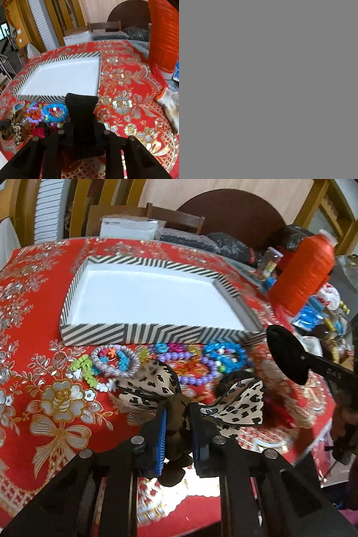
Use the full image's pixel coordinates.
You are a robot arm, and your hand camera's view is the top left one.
From the viewpoint of this photo, the surface at (69, 67) is 33.1 centimetres away.
In the real scene, the surface at (37, 28) and the surface at (69, 67) are separated by 121.1 centimetres, point to point.
The distance from the camera to the surface at (37, 28) comes out to 84.9 centimetres.
Between the surface at (60, 48) and the surface at (21, 118), the more distant from the lens is the surface at (60, 48).
The distance from the camera to the surface at (105, 31) comes out to 99.5 centimetres.
